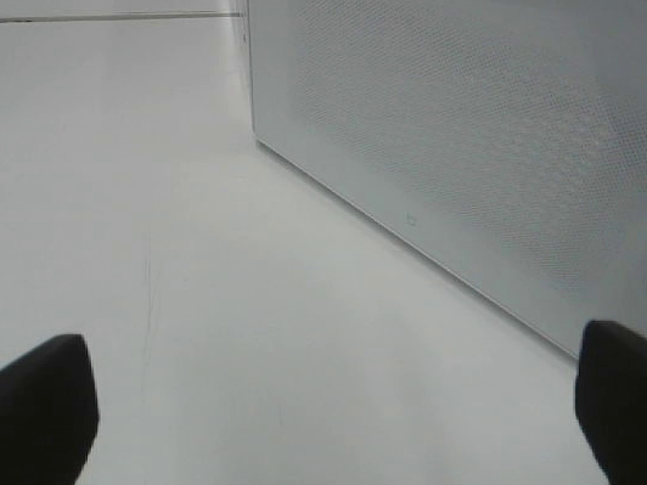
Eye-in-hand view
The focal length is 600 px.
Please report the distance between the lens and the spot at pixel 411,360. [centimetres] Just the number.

41.4

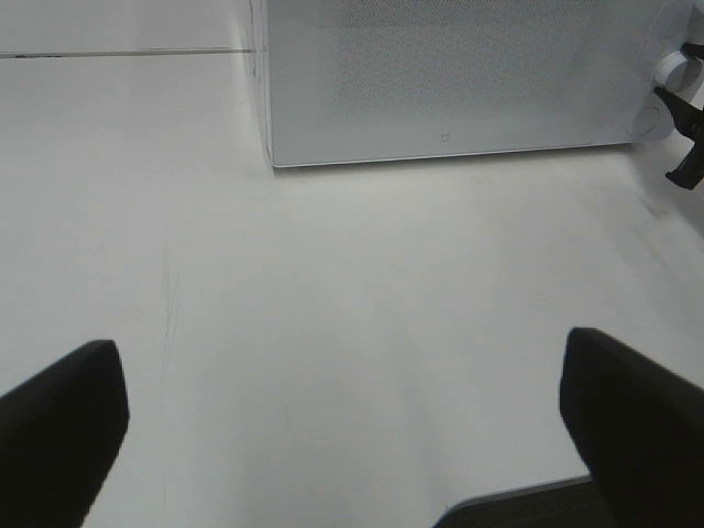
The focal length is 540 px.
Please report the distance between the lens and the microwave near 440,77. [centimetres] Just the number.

49.2

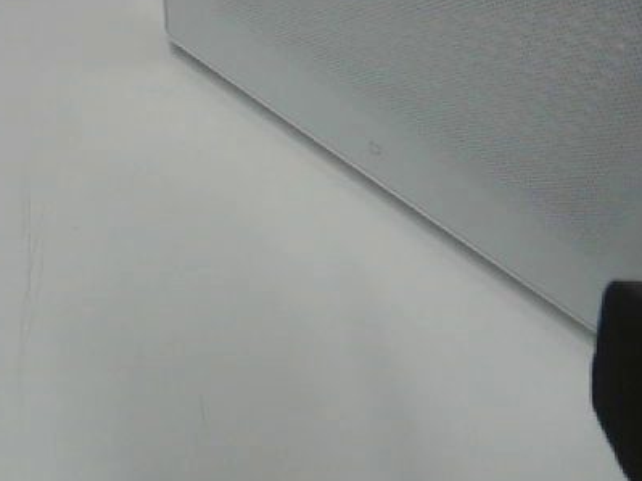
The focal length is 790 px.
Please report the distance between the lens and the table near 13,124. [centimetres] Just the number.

48.4

